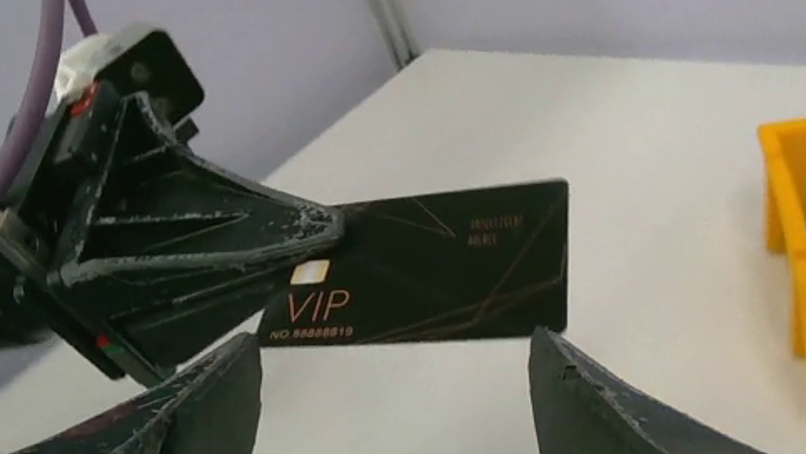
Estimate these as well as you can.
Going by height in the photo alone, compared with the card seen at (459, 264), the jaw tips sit lower.
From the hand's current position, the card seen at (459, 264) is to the right.
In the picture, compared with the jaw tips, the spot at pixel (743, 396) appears lower.
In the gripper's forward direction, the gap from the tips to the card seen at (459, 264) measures 31 millimetres.
